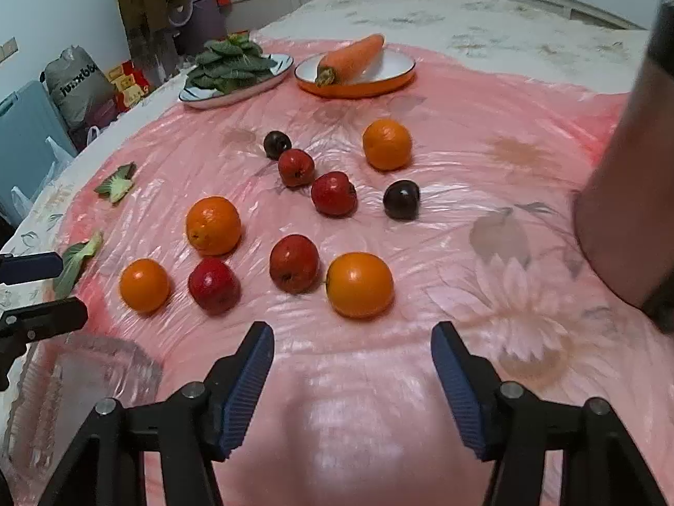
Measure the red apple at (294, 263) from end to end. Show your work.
Actual size ~ 3.6 cm
Opposite edges: (292, 234), (297, 294)
Size in the image = sqrt((297 - 292)**2 + (294 - 234)**2) = 60 px
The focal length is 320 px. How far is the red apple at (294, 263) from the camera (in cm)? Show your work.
Distance = focal length * actual size / size in the image = 320 * 3.6 / 60 = 19.2 cm
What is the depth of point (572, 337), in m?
0.15
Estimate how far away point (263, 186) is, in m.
0.27
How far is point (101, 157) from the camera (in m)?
0.38
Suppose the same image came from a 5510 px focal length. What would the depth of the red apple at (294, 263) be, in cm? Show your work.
Distance = focal length * actual size / size in the image = 5510 * 3.6 / 60 = 330.6 cm
